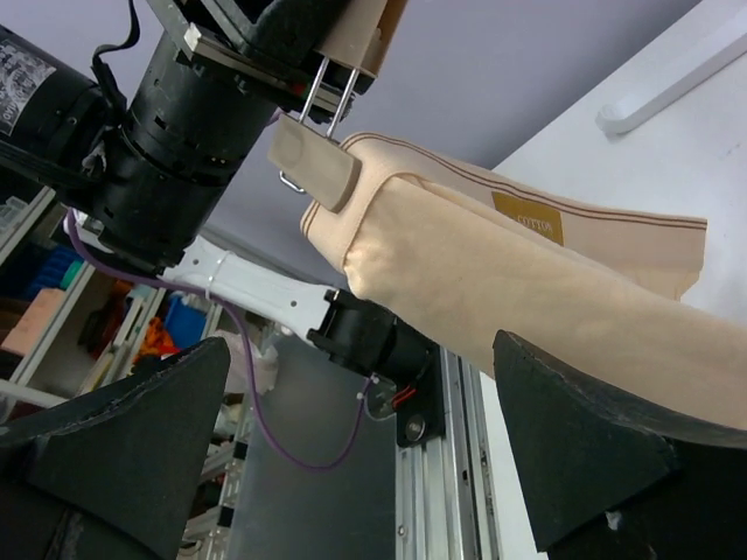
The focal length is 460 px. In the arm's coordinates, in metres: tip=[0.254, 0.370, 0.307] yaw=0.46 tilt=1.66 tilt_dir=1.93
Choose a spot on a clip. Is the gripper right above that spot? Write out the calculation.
Clip: pixel (315, 163)
Spot straight below the gripper: (711, 545)
Offset right in the picture ≈ 0.015 m, ignoring height (the point only appears left of the landing spot because of the viewpoint)
Offset up in the picture ≈ 0.054 m
Picture right, in the arm's axes = (cos(yaw), sin(yaw)) = (cos(0.46), sin(0.46)) = (0.896, 0.444)
Picture up, in the arm's axes = (-sin(yaw), cos(yaw)) = (-0.444, 0.896)
Move = offset right × picture right + offset up × picture up = 0.015 × (0.896, 0.444) + 0.054 × (-0.444, 0.896) = (-0.011, 0.055) m
New position = tip + move = (0.254, 0.370) + (-0.011, 0.055) = (0.243, 0.425) m
Distance to move = √((-0.011)² + 0.055²) = 0.056 m
Lined up (within 0.02 m)? 0.056 ≥ 0.02, so no
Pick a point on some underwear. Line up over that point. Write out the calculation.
Underwear: pixel (502, 280)
Spot straight below the gripper: (711, 545)
Offset right in the picture ≈ 0.045 m, ignoring height (the point only appears left of the landing spot because of the viewpoint)
Offset up in the picture ≈ 0.007 m
Picture right, in the arm's axes = (cos(yaw), sin(yaw)) = (cos(0.46), sin(0.46)) = (0.896, 0.444)
Picture up, in the arm's axes = (-sin(yaw), cos(yaw)) = (-0.444, 0.896)
Move = offset right × picture right + offset up × picture up = 0.045 × (0.896, 0.444) + 0.007 × (-0.444, 0.896) = (0.037, 0.026) m
New position = tip + move = (0.254, 0.370) + (0.037, 0.026) = (0.291, 0.396) m
Distance to move = √(0.037² + 0.026²) = 0.045 m
Lined up already (within 0.02 m)? 0.045 ≥ 0.02, so no
